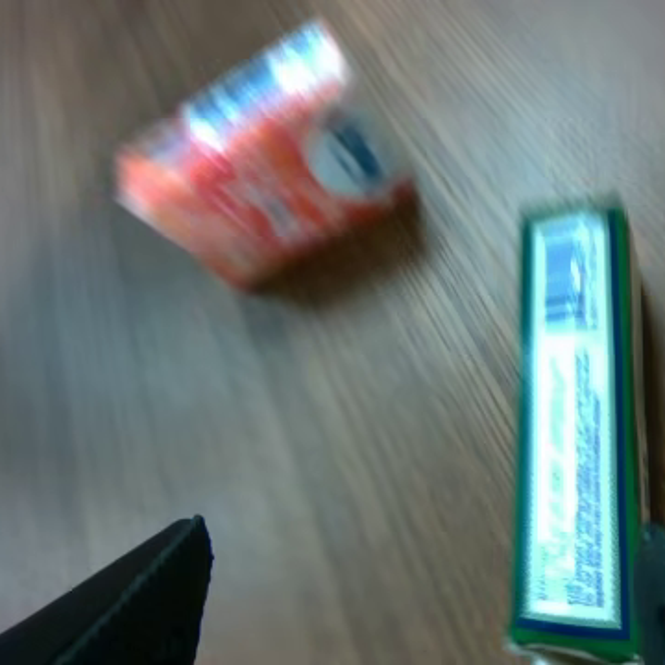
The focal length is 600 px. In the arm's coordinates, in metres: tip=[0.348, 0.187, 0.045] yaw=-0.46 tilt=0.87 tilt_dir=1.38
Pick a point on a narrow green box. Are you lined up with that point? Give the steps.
Narrow green box: at (580, 446)
Where the gripper would land if lowered straight down: (495, 563)
Gap right in the image ≈ 0.024 m
Gap up in the image ≈ 0.021 m
Image right, in the arm's axes = (cos(yaw), sin(yaw)) = (cos(-0.46), sin(-0.46)) = (0.896, -0.444)
Image up, in the arm's axes = (-sin(yaw), cos(yaw)) = (0.444, 0.896)
Move = gap right × image right + gap up × image up = 0.024 × (0.896, -0.444) + 0.021 × (0.444, 0.896) = (0.031, 0.008) m
Target = tip + move = (0.348, 0.187) + (0.031, 0.008) = (0.379, 0.195) m
Length of the move = √(0.031² + 0.008²) = 0.032 m
Lined up (within 0.02 m)? 0.032 ≥ 0.02, so no
